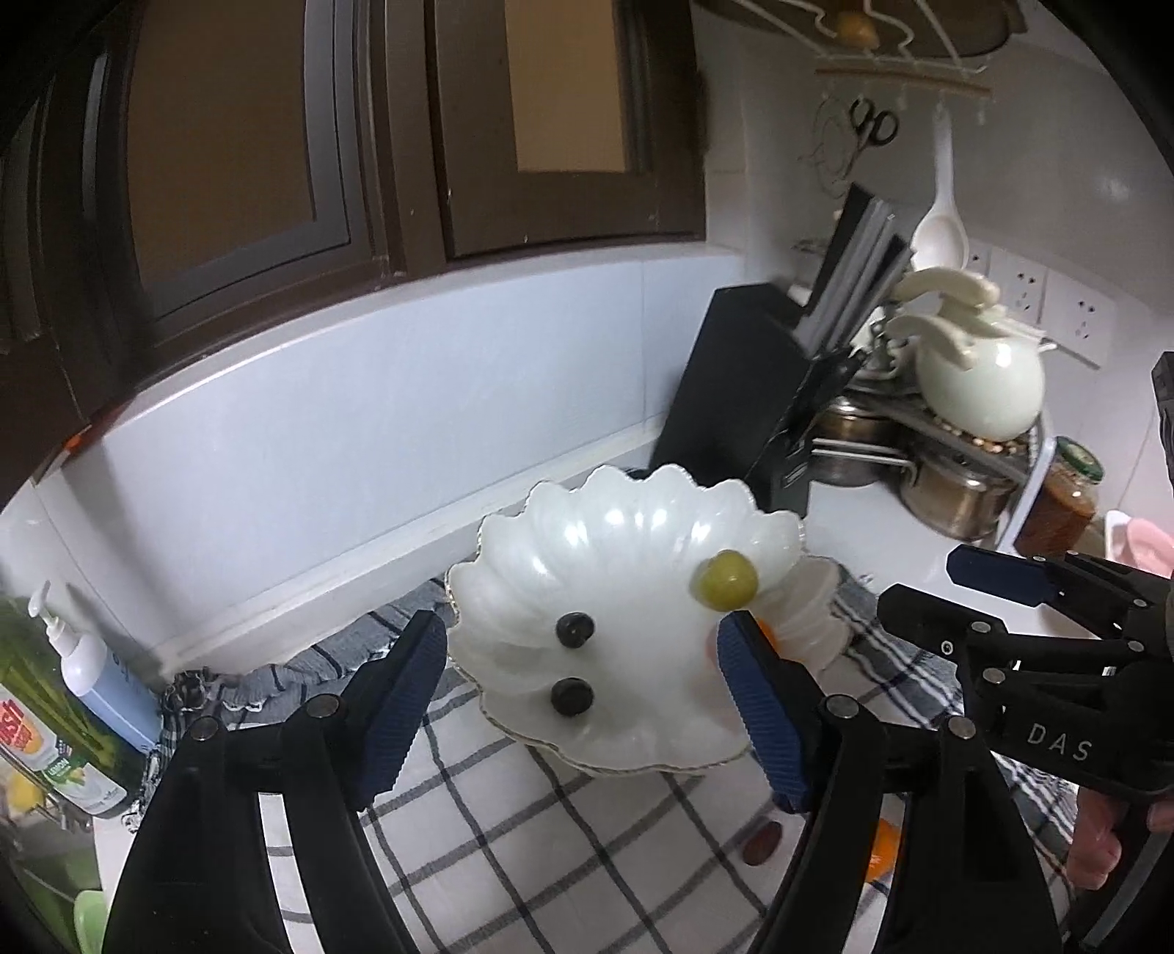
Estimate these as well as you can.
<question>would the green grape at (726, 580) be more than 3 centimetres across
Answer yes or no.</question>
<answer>Yes.</answer>
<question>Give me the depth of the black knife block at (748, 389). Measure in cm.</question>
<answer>It's roughly 35 centimetres from the lens.</answer>
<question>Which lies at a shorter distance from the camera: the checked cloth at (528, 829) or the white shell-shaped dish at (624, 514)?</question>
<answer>The closer one is the checked cloth.</answer>
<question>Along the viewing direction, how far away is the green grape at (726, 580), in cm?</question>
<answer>Approximately 33 centimetres.</answer>
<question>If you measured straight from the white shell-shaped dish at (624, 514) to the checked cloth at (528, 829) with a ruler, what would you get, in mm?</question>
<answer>approx 277 millimetres</answer>
